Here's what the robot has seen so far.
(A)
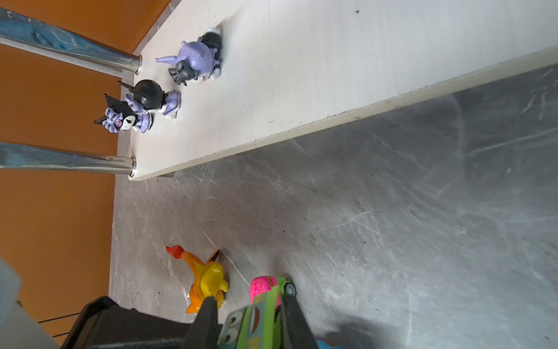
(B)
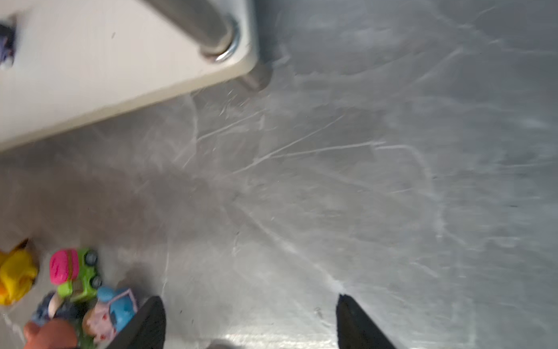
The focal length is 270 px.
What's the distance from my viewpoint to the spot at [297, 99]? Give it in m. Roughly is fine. ~0.22 metres
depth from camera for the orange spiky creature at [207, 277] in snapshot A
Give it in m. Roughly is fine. ~0.29 metres
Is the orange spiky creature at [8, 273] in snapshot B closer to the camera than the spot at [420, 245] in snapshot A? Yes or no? no
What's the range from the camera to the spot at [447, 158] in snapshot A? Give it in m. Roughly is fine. ~0.18 metres
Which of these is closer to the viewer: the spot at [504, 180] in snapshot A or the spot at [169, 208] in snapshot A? the spot at [504, 180] in snapshot A
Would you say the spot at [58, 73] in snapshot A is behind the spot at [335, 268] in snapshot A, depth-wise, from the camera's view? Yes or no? yes
